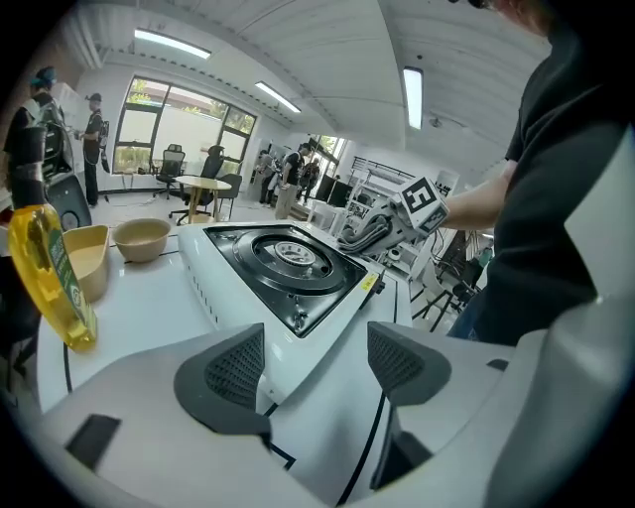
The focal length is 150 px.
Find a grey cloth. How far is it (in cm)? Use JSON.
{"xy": [351, 242], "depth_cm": 32.0}
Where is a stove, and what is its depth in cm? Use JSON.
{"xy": [239, 281], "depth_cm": 15.8}
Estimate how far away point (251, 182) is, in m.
4.256
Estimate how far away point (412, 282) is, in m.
3.094
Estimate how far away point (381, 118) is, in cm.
248.9
